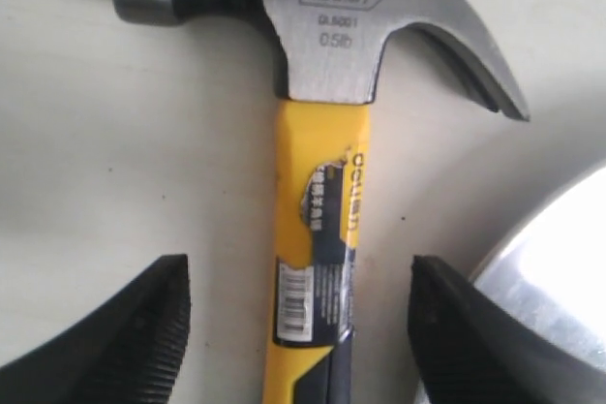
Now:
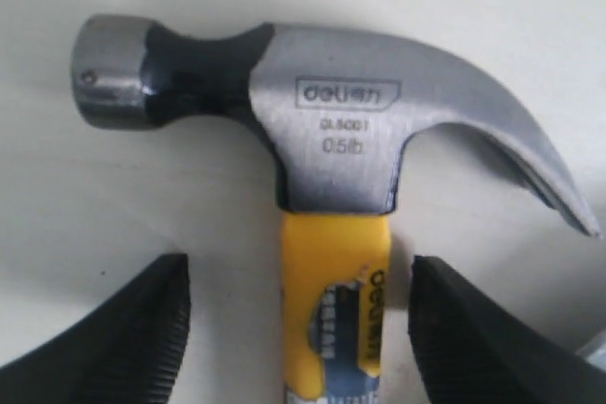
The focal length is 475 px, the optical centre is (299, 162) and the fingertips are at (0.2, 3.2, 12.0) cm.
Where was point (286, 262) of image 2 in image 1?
[282, 144]
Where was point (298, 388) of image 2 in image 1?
[289, 259]
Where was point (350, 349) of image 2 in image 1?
[334, 222]
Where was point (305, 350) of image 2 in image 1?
[297, 223]
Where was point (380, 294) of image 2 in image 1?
[359, 174]
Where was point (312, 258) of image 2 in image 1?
[306, 141]
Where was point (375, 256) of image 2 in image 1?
[357, 140]
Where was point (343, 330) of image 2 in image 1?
[329, 205]
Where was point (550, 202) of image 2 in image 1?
[492, 98]
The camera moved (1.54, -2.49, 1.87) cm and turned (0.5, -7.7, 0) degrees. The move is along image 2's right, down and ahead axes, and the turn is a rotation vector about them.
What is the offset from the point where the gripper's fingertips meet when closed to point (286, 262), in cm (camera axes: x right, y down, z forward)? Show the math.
In image 1: (282, 144)
Lens distortion: small
With the camera's turn undone = (282, 144) rotated by (-0.5, 7.7, 0) degrees = (346, 148)
Disparity in y = 148 - 262 = -114 px
Pixels from centre = 148 - 162 = -14 px
Depth = (focal length · move down - pixels from centre · move ahead) / disparity = (475 · (-2.49) - (-14) · 1.87) / (-114) = (-1182.75 - (-26.18)) / (-114) = -1156.57 / (-114) = 10.1 cm
Right of the camera = (x - centre x) · depth / focal length = (286 - 299) · 10.1 / 475 = -0.3 cm
Down from the camera = (y - centre y) · depth / focal length = (262 - 162) · 10.1 / 475 = 2.1 cm
From the fingertips = (right, down, depth) - fingertips = (-0.3, 2.1, 10.1) - (0.2, 3.2, 12.0) = (-0.5, -1.1, -1.9) cm
Between the fingers? maybe
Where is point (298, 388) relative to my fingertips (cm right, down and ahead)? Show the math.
In image 1: (289, 259)
Lens distortion: small
With the camera's turn undone = (289, 259) rotated by (-0.5, 7.7, 0) degrees = (353, 264)
Disparity in y = 264 - 388 = -124 px
Pixels from centre = 264 - 162 = 102 px
Depth = (focal length · move down - pixels from centre · move ahead) / disparity = (475 · (-2.49) - 102 · 1.87) / (-124) = (-1182.75 - 190.74) / (-124) = -1373.49 / (-124) = 11.1 cm
Right of the camera = (x - centre x) · depth / focal length = (298 - 299) · 11.1 / 475 = 0.0 cm
Down from the camera = (y - centre y) · depth / focal length = (388 - 162) · 11.1 / 475 = 5.3 cm
From the fingertips = (right, down, depth) - fingertips = (0.0, 5.3, 11.1) - (0.2, 3.2, 12.0) = (-0.2, 2.1, -0.9) cm
Between the fingers? maybe
